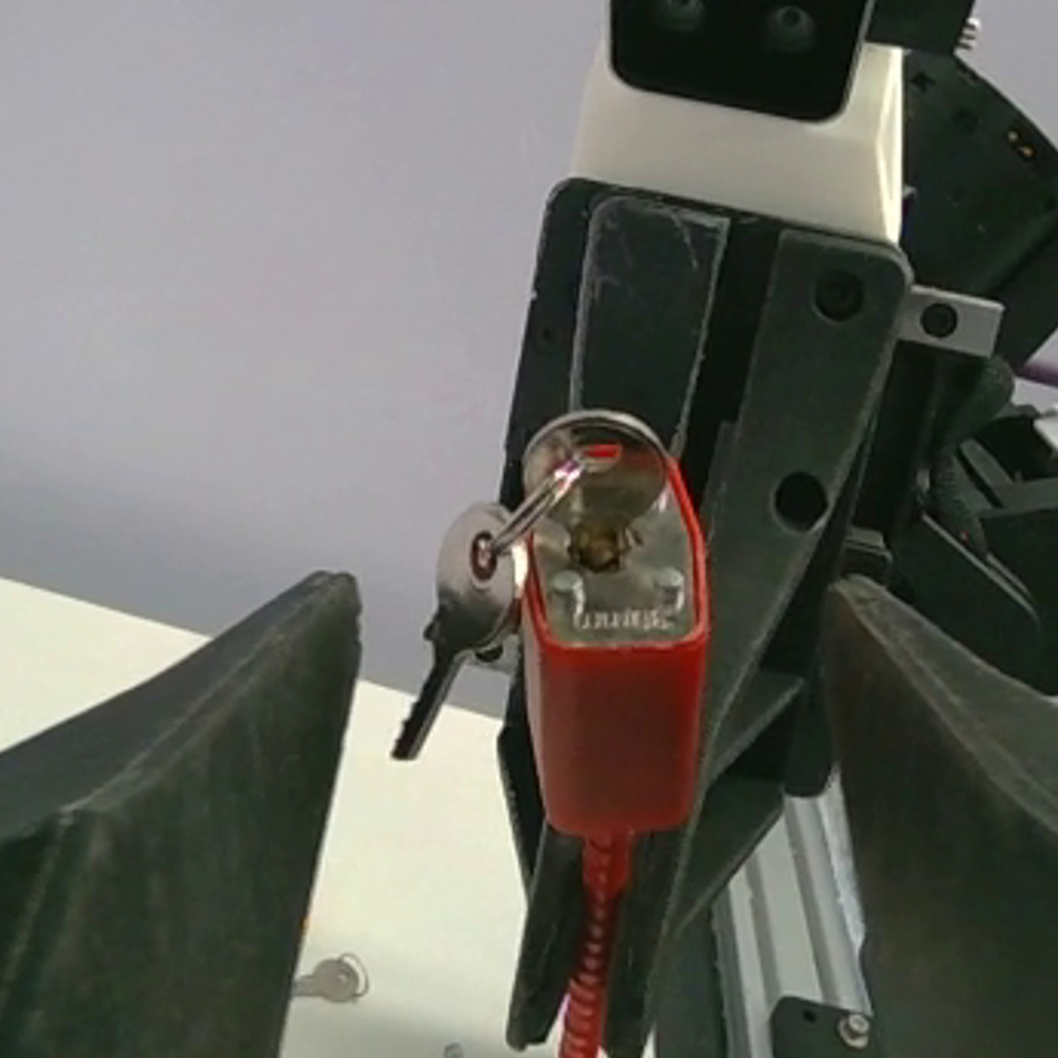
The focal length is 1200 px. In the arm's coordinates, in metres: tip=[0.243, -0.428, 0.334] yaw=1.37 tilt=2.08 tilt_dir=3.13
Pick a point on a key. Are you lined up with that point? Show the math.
Key: at (338, 982)
Spot straight below the gripper: below the image
Gap right in the image ~ 0.000 m
Gap up in the image ~ 0.239 m
Image right, in the arm's axes = (cos(yaw), sin(yaw)) = (cos(1.37), sin(1.37)) = (0.199, 0.980)
Image up, in the arm's axes = (-sin(yaw), cos(yaw)) = (-0.980, 0.199)
Move = gap right * image right + gap up * image up = 0.000 * (0.199, 0.980) + 0.239 * (-0.980, 0.199) = (-0.234, 0.048) m
Goal = tip + move = (0.243, -0.428) + (-0.234, 0.048) = (0.009, -0.380) m
Distance to move = sqrt((-0.234)**2 + 0.048**2) = 0.239 m
Lined up (within 0.02 m)? 0.239 >= 0.02, so no
